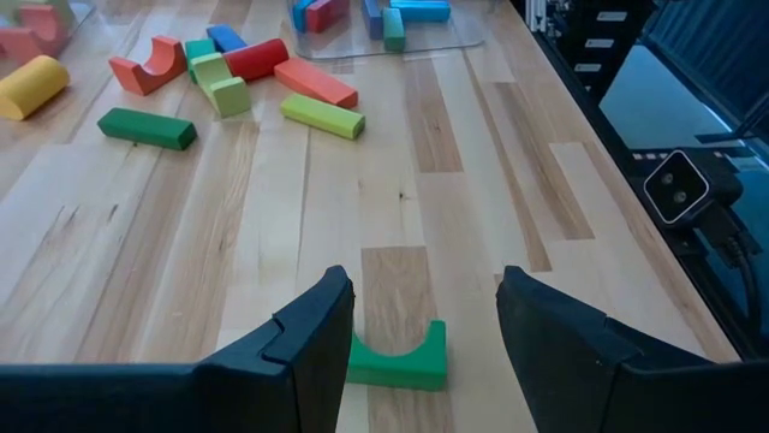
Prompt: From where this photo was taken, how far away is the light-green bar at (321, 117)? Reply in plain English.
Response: It's roughly 13.6in from the lens.

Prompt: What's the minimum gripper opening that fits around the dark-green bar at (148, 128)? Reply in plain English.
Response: Best guess: 1.0in.

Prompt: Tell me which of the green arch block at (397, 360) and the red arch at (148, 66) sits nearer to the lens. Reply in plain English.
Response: The green arch block is closer.

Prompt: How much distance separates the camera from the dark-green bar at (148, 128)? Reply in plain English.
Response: Somewhere near 12.7in.

